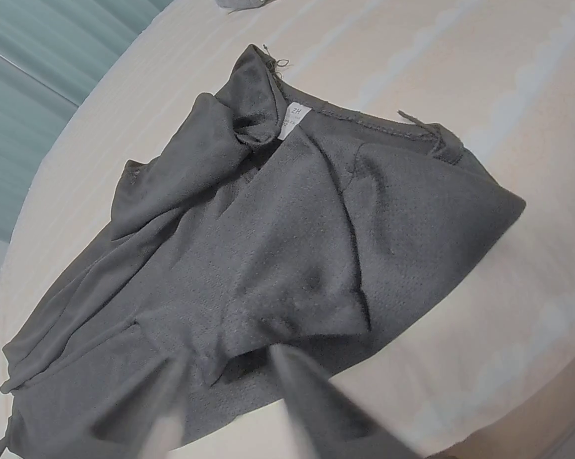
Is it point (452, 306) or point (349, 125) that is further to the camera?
point (349, 125)

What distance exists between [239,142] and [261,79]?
2.61 inches

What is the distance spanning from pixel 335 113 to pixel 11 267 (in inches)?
40.85

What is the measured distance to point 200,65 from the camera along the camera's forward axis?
0.968 feet

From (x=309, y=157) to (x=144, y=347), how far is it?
17.0 centimetres

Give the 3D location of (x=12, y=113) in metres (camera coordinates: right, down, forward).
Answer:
(-1.715, -0.760, 0.945)

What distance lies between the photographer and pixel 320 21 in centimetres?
21.0

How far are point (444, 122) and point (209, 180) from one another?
0.485ft

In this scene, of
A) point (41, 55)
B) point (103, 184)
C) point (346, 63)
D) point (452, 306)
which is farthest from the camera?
point (41, 55)

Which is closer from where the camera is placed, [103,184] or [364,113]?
[364,113]

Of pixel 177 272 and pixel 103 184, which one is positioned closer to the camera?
pixel 177 272

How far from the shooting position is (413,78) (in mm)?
143

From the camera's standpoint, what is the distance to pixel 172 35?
0.458 metres

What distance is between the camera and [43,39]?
791 mm

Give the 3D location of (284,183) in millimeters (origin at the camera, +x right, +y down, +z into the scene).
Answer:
(-1, -26, 145)

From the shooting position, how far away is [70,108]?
3.813ft

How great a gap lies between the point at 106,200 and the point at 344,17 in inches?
13.55

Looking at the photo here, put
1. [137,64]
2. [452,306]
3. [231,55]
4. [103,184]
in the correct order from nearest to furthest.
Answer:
[452,306]
[231,55]
[103,184]
[137,64]

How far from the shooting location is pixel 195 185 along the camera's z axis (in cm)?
17.2

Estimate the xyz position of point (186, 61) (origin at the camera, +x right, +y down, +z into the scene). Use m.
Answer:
(-0.144, -0.262, 0.330)

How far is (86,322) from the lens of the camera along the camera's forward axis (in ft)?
0.634

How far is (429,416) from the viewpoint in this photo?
0.087 metres

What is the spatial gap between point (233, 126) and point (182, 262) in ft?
0.341
